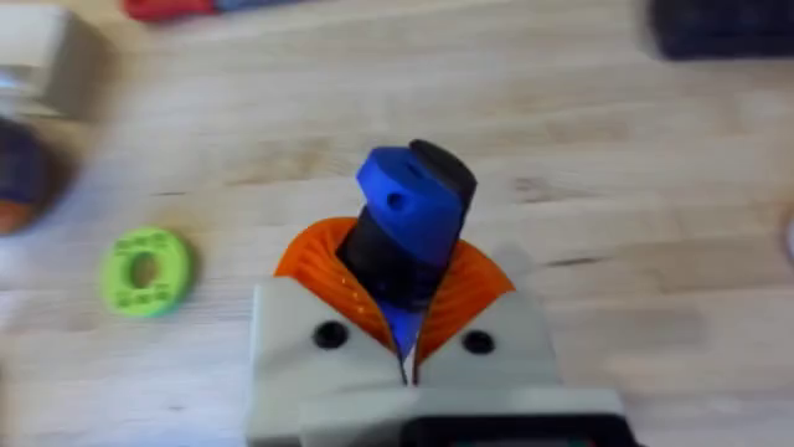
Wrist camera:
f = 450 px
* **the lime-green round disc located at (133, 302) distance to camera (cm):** 43.0
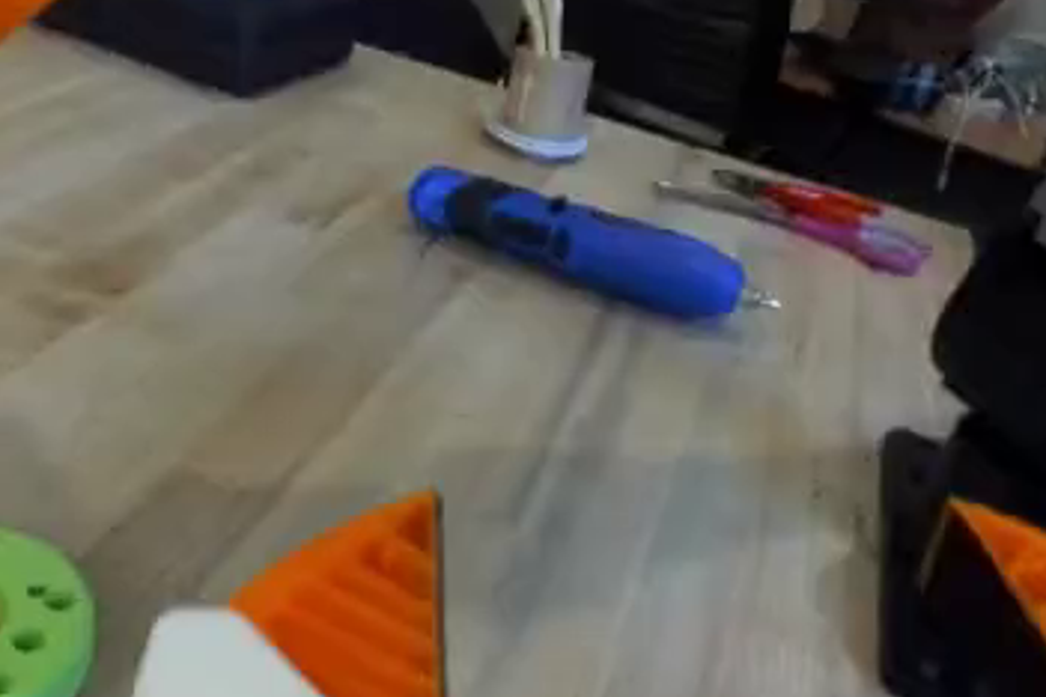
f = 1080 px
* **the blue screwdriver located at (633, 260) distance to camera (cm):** 61.8
